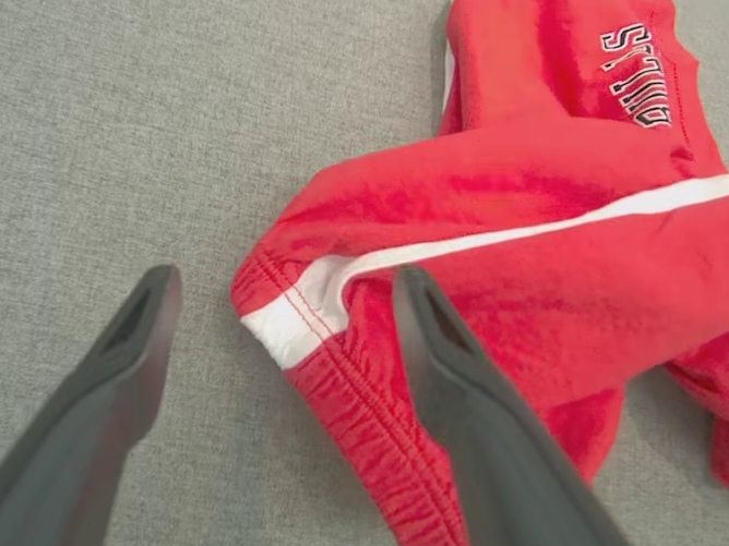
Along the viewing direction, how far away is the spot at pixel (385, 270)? Roughly 15.4cm from the viewpoint.
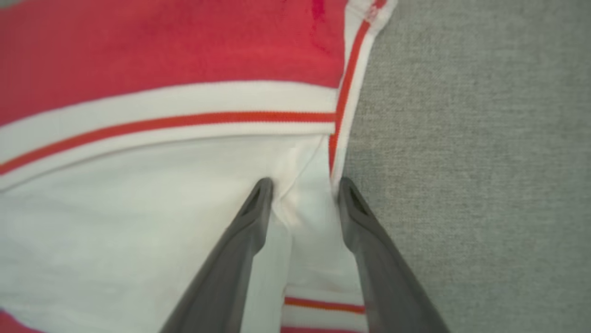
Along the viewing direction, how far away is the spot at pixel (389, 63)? Roughly 9.0cm from the viewpoint.
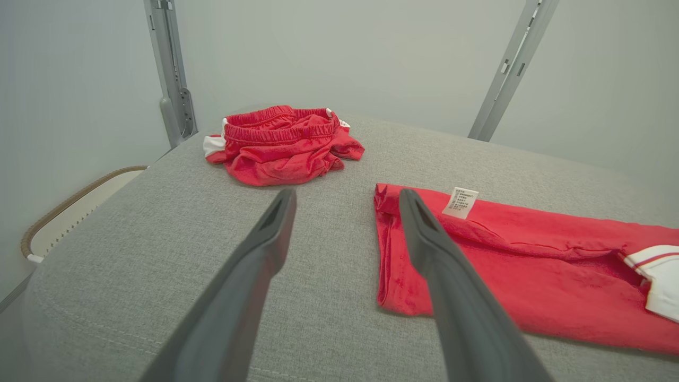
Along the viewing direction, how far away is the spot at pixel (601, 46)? Roughly 65.5cm from the viewpoint.
